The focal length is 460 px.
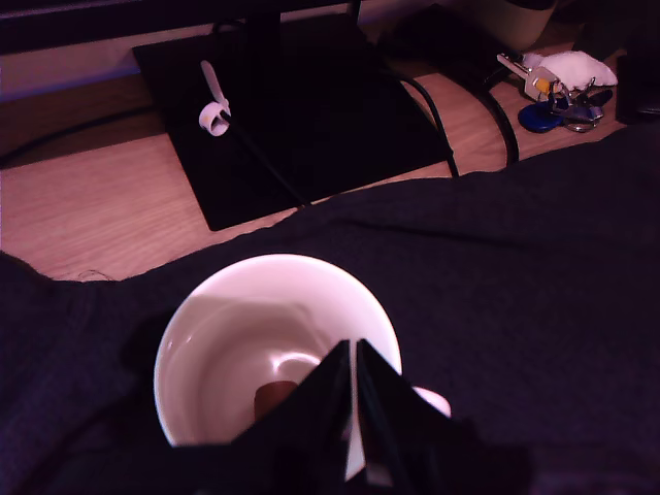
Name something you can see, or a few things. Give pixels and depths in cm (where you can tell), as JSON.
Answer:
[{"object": "dark capsule", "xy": [274, 397]}, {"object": "mug", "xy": [205, 340], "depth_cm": 17.4}]

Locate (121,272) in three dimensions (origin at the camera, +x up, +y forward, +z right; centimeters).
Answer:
(-1.2, 25.5, -11.5)

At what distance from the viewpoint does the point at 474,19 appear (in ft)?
1.373

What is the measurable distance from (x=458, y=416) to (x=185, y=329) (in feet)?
0.467

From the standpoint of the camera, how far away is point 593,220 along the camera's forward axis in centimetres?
26.7

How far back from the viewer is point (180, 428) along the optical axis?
0.147 metres

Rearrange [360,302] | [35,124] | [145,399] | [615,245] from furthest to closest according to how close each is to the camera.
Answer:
1. [35,124]
2. [615,245]
3. [145,399]
4. [360,302]

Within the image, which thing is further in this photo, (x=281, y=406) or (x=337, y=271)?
(x=337, y=271)

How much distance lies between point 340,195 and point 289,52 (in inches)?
6.53

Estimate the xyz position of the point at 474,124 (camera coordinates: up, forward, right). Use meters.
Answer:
(0.099, 0.363, 0.110)

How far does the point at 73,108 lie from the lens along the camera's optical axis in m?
0.318

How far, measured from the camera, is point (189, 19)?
20.7 cm

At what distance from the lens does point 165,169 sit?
0.980 feet

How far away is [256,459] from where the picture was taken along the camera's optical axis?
5.4 centimetres

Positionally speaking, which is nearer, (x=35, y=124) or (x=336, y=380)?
(x=336, y=380)

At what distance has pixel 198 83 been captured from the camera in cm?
33.2

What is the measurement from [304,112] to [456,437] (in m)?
0.287

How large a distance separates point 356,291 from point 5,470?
146mm
